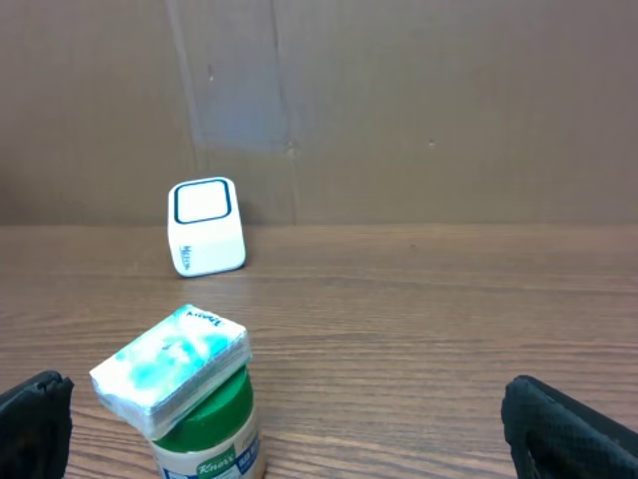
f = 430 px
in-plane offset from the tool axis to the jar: left: 49 mm and down: 131 mm
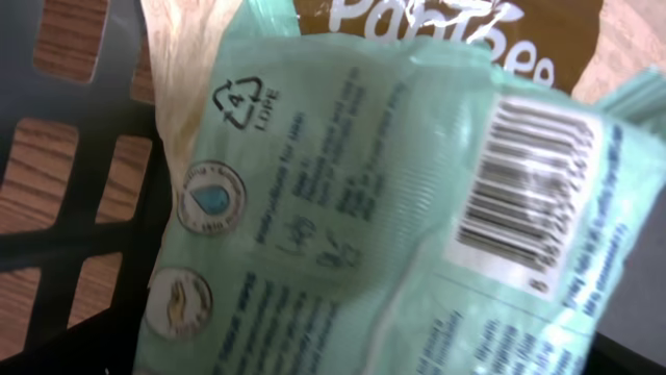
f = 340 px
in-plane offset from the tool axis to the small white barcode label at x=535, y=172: right: 32 mm and up: 52 mm
